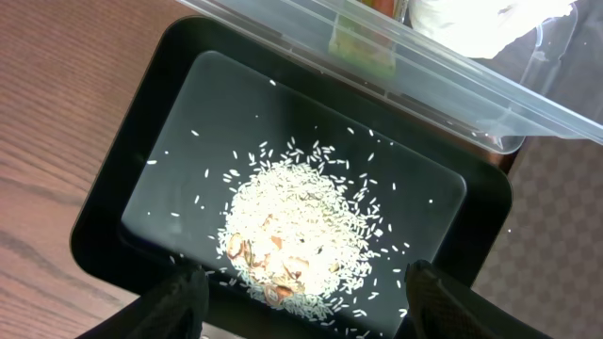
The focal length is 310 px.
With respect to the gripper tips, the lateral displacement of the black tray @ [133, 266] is 12.7 cm left.
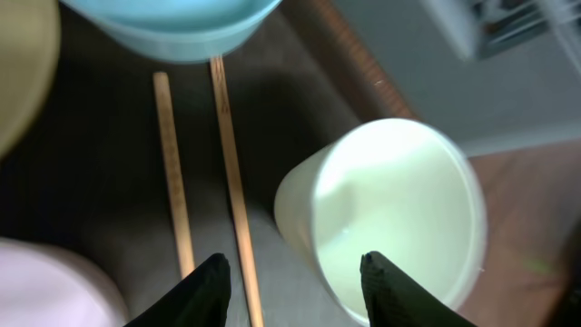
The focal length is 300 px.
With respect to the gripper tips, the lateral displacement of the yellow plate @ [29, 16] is 12.4 cm left.
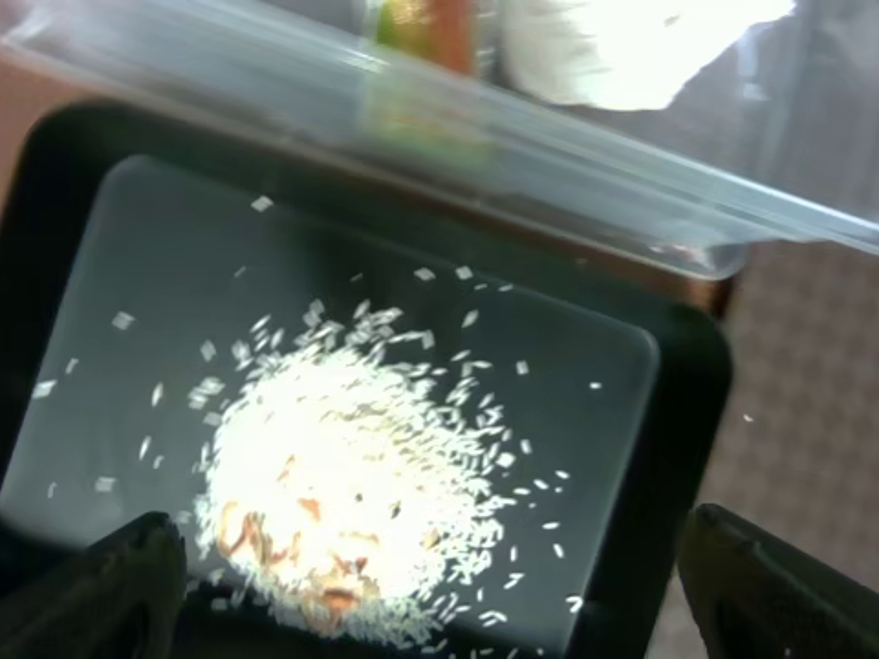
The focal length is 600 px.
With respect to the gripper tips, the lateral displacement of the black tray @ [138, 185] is 11.3 cm left.
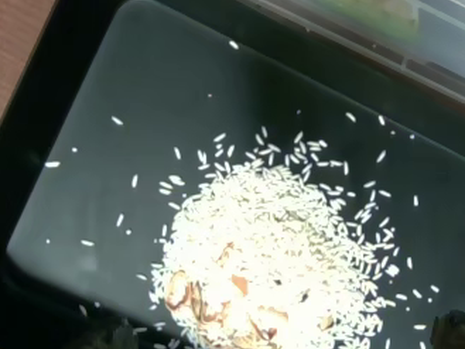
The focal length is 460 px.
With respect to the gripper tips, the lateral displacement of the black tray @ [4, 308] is 13.7 cm left.
